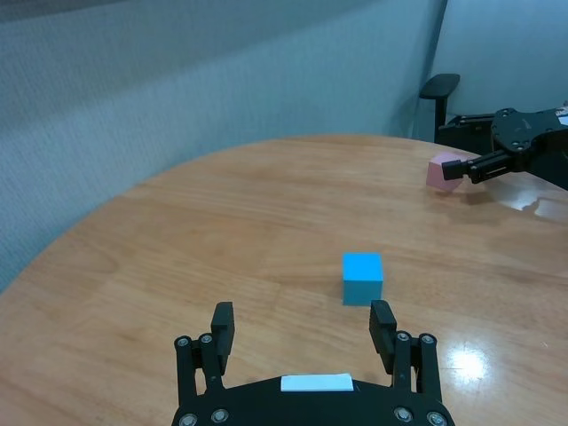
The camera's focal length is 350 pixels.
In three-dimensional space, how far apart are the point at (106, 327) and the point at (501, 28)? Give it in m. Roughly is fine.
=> 1.30 m
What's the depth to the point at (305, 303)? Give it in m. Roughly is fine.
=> 0.29 m
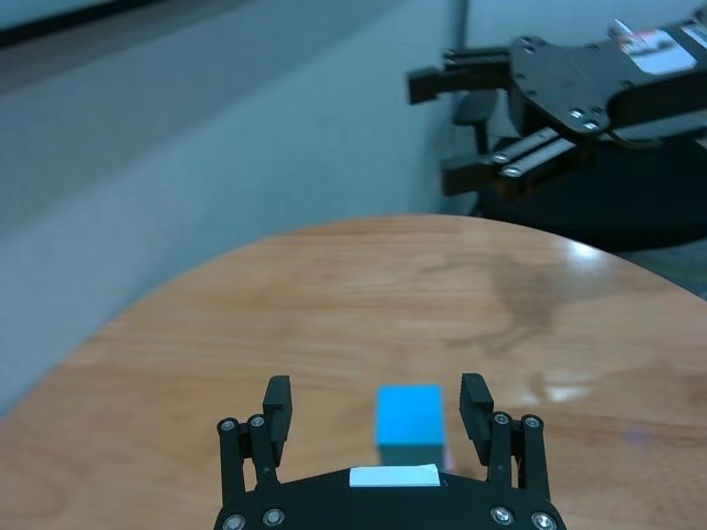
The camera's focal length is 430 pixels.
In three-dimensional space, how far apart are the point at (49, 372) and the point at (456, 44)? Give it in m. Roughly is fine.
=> 1.21 m
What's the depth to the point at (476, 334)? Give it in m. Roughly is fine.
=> 0.34 m
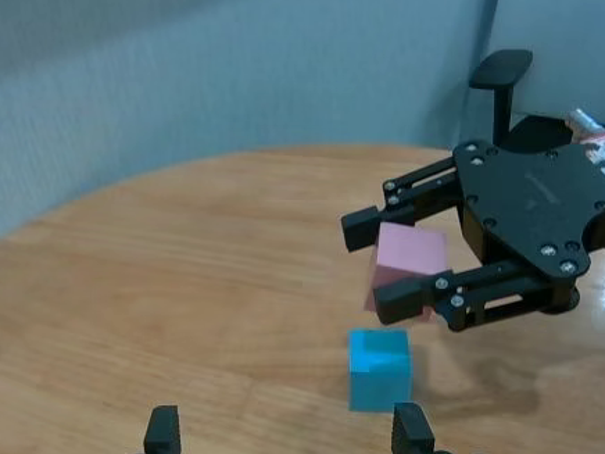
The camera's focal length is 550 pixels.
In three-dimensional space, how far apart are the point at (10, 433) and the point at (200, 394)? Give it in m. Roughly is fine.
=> 0.10 m
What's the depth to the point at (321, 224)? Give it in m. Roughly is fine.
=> 0.43 m
